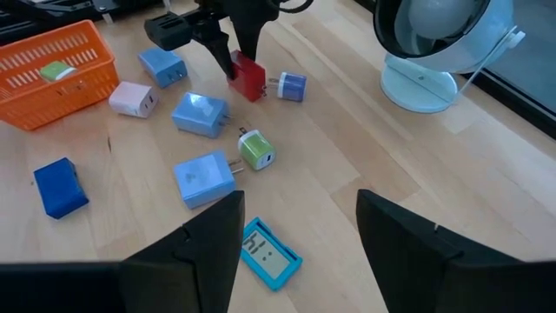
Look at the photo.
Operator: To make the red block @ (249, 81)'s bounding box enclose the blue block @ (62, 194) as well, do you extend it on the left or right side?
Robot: left
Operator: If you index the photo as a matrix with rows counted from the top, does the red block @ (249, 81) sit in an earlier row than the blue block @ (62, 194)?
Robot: yes
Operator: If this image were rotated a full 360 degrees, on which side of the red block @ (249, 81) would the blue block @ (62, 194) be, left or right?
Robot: left
